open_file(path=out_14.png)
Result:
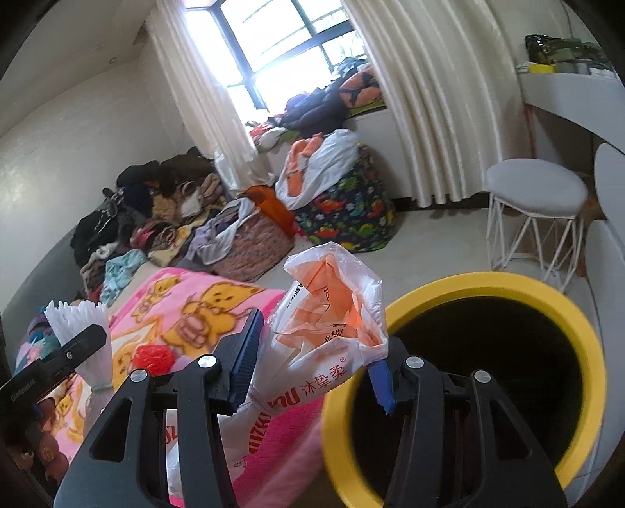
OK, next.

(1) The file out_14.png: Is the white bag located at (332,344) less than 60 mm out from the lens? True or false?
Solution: False.
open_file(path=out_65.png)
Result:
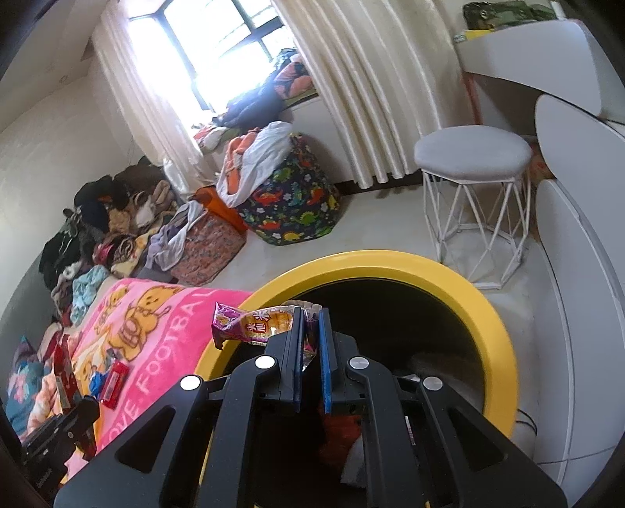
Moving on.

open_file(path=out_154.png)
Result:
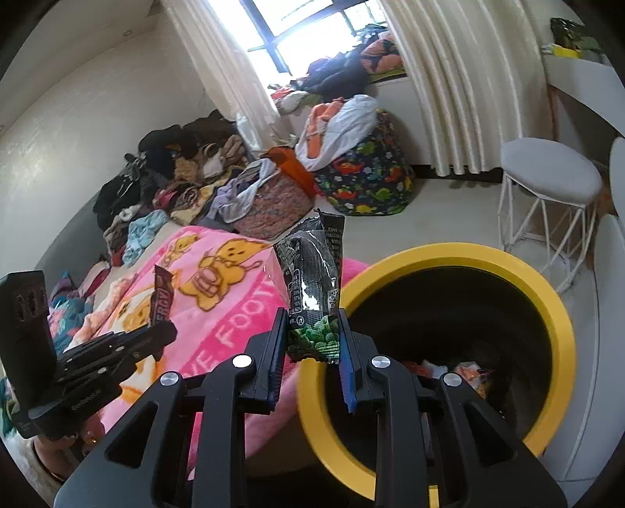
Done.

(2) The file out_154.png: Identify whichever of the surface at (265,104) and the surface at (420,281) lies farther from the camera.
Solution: surface at (265,104)
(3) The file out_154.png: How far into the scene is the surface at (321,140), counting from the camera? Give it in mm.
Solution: 1054
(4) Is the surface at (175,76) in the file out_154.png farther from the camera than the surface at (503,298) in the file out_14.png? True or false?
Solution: True.
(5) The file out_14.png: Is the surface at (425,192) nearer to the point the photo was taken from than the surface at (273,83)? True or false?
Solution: True.
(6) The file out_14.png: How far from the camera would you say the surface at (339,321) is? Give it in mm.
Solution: 94
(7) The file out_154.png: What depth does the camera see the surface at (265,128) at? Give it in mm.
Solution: 1569
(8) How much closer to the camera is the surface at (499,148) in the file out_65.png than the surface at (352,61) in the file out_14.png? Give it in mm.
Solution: 699
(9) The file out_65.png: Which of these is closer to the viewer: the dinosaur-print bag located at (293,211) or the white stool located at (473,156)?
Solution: white stool
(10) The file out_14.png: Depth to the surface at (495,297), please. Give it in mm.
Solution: 203
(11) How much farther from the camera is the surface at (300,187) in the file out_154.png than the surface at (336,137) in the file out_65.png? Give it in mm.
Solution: 443
